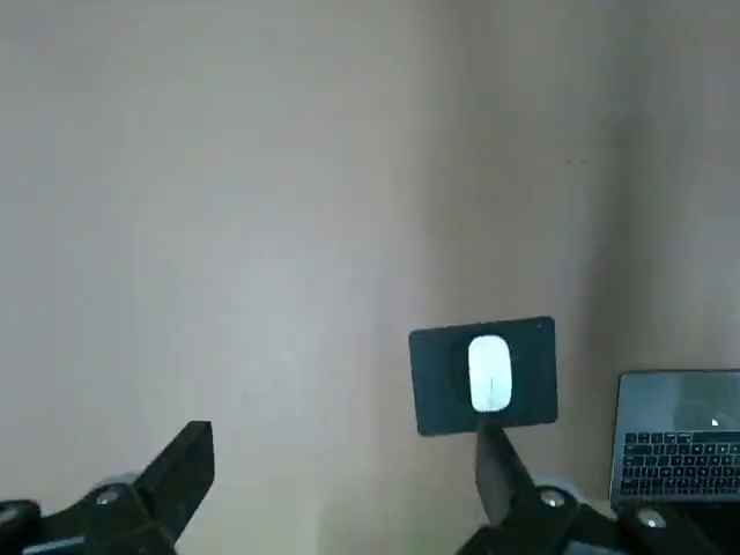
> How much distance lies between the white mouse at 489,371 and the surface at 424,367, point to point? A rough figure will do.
about 4 inches
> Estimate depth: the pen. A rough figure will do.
not in the image
